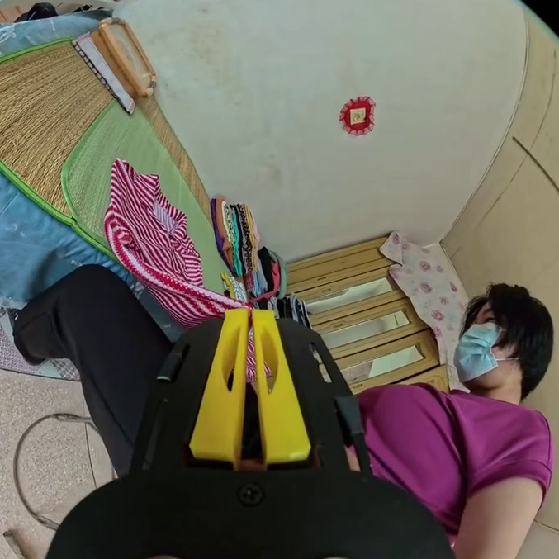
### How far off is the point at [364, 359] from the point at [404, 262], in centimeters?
141.4 centimeters

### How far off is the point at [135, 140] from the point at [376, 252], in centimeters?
308.5 centimeters

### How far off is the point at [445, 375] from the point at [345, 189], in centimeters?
245.5 centimeters

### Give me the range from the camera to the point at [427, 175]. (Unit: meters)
2.366 meters

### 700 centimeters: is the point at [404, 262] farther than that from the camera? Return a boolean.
false

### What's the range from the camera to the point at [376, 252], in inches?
124.6 inches

